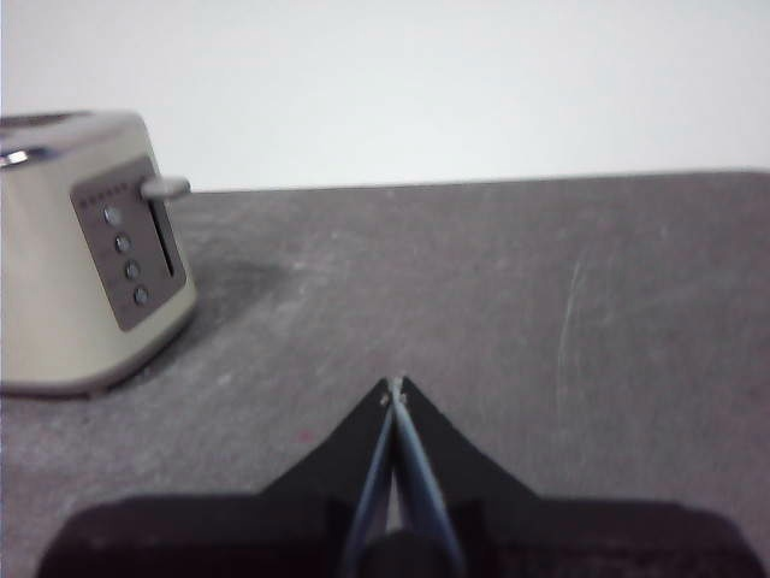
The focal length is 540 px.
remaining TCP advance to the toaster seen at column 100, row 288 - 235 mm
lateral gap from the gripper to the toaster seen at column 100, row 288 - 196 mm left
